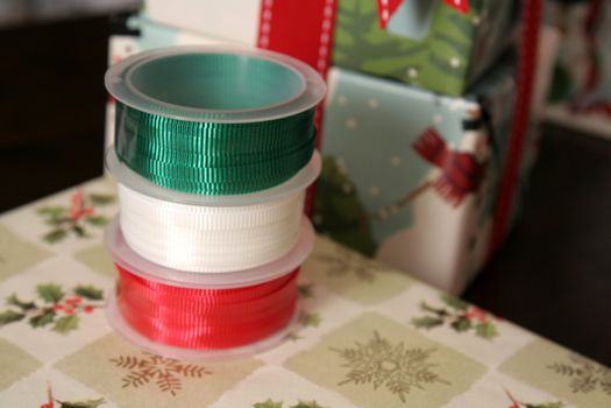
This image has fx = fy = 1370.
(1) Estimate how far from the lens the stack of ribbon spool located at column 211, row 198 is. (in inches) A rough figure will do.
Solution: Maybe 16 in.
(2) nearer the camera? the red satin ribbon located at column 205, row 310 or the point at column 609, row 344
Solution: The red satin ribbon located at column 205, row 310.
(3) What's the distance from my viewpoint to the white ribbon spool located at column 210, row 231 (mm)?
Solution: Around 413 mm.
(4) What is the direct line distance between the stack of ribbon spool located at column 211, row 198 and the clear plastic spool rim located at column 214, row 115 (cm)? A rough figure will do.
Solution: Estimated: 3 cm.
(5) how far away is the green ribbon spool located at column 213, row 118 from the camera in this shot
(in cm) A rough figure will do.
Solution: Estimated at 40 cm.
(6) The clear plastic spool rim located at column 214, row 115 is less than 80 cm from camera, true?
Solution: Yes
